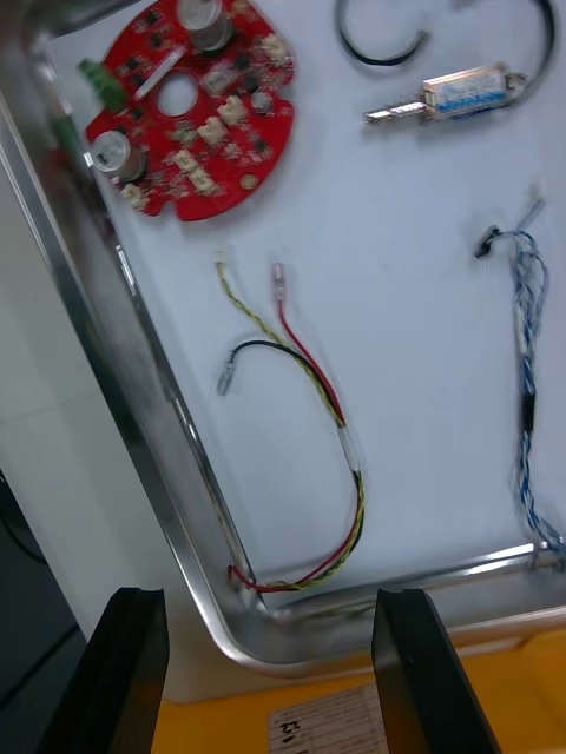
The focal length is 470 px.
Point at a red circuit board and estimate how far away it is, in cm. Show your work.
Position in the image: (247, 153)
Endpoints: (190, 35), (190, 219)
Size in pixels = 219 - 35 = 184 px
Physical size ≈ 7.0 cm
Distance from the camera = focal length × physical size / size in pixels = 470 × 7.0 / 184 = 17.9 cm
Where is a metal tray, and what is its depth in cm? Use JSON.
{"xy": [67, 216], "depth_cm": 19.5}
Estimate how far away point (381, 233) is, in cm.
20.6
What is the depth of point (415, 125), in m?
0.193
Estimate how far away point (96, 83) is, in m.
0.194
